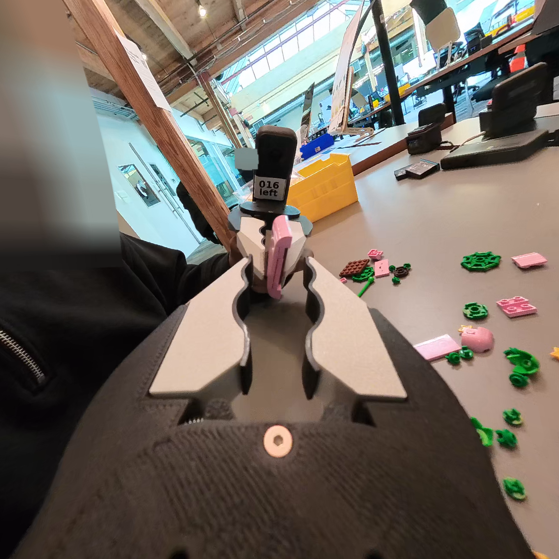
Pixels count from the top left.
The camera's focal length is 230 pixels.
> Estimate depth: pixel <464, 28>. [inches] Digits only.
152.1
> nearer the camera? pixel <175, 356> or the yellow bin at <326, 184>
pixel <175, 356>
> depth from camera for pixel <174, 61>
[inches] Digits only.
190.4
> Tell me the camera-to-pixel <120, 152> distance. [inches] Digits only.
166.4
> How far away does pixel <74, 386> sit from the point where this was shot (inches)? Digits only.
8.6
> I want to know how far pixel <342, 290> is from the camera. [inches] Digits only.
4.1
